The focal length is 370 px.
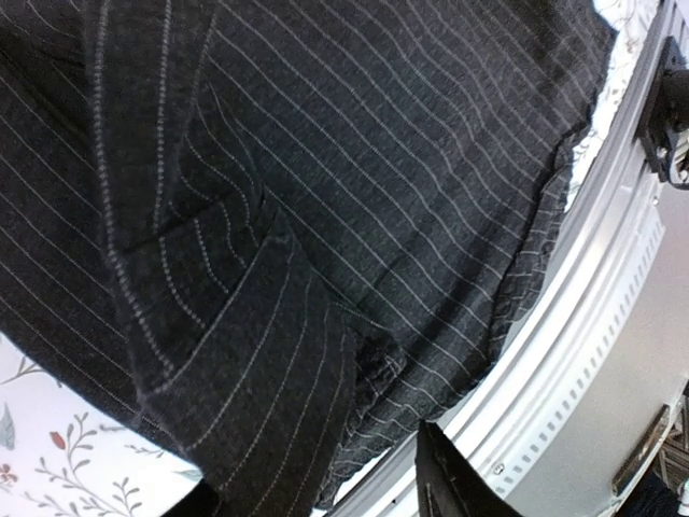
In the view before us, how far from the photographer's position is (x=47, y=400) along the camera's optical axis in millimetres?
127

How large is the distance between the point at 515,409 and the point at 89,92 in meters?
0.30

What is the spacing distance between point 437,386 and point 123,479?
17.3cm

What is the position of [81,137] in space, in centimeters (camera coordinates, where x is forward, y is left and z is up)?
(11.7, 10.5, 4.7)

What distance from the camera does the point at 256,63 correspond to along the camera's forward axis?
13.6cm

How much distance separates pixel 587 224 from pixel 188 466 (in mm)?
294

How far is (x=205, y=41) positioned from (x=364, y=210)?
0.327ft

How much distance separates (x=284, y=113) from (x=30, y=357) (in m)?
0.15

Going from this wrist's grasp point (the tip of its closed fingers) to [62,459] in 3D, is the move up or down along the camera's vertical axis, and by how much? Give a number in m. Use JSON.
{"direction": "down", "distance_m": 0.054}

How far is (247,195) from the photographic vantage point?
0.439 ft

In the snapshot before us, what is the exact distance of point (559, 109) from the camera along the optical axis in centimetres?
17.7

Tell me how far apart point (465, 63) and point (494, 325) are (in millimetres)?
136

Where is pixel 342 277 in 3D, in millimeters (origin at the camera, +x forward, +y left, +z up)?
(161, -1, -10)

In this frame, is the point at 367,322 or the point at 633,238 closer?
the point at 367,322

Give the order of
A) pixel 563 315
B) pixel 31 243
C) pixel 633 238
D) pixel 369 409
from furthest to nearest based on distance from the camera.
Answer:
pixel 633 238, pixel 563 315, pixel 369 409, pixel 31 243

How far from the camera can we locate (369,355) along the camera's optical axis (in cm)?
15.2

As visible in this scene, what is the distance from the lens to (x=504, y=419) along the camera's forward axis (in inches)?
8.69

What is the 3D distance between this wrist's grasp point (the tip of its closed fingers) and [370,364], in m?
0.06

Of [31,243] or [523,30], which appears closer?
[31,243]

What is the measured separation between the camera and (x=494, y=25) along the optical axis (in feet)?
0.55

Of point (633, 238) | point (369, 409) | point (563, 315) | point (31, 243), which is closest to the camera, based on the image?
point (31, 243)

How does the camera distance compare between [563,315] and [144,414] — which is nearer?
[144,414]

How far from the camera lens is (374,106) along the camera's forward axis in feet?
0.51

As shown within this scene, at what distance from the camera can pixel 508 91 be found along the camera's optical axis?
17.8 cm

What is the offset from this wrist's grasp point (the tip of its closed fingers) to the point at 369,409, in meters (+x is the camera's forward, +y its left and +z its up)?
(0.070, -0.013, -0.022)

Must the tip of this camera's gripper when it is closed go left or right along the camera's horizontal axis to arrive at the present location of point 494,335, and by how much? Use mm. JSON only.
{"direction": "right", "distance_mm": 76}

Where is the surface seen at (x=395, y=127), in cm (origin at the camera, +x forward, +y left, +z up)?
(16.0, -2.5, 5.8)
